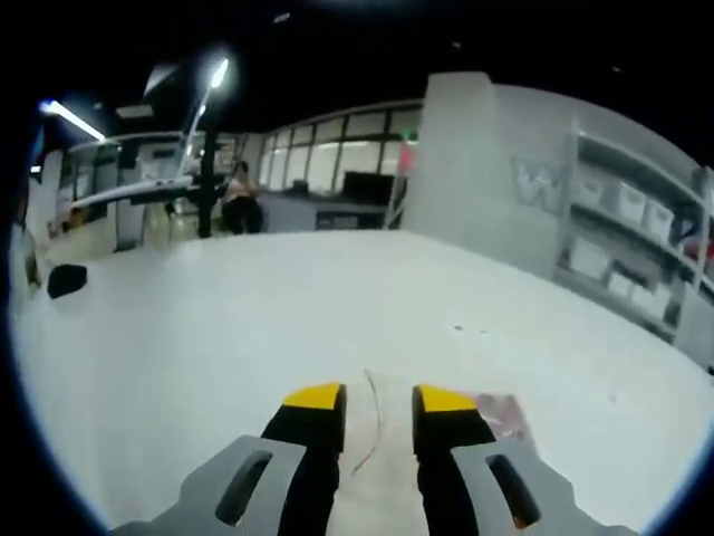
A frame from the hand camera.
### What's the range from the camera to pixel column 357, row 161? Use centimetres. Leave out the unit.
361.5

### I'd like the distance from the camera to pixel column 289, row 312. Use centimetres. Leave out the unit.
24.3

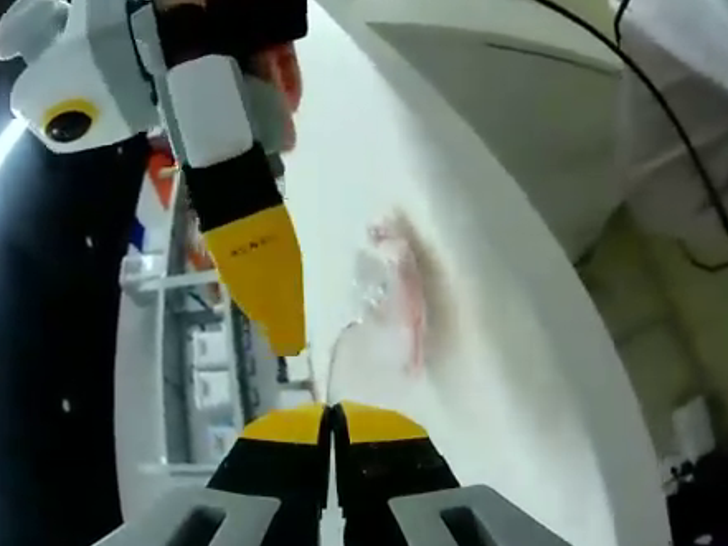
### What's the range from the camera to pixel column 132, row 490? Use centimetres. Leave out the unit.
203.3

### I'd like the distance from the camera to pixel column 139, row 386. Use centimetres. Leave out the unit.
258.1

